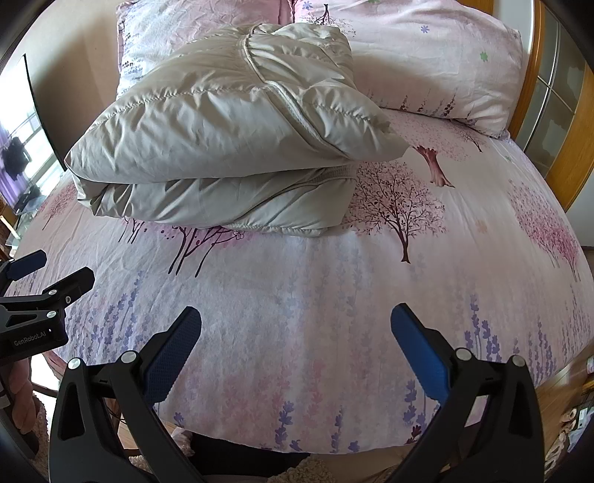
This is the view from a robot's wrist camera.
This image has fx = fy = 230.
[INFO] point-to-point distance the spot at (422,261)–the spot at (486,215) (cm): 13
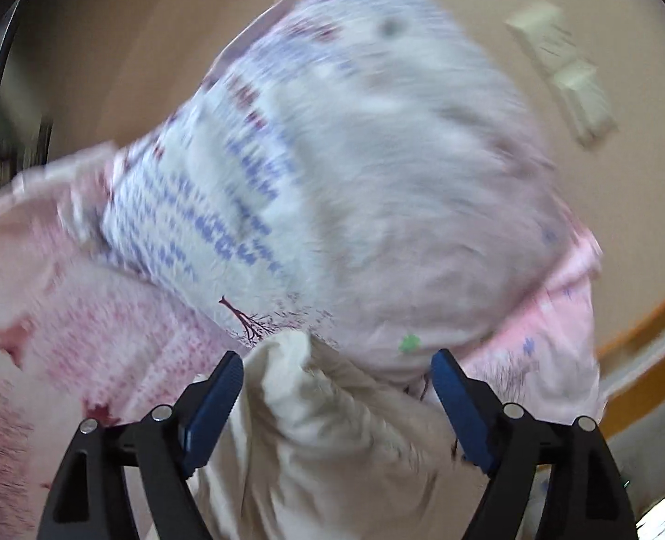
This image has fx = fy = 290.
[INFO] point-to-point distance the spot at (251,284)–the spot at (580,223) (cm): 44
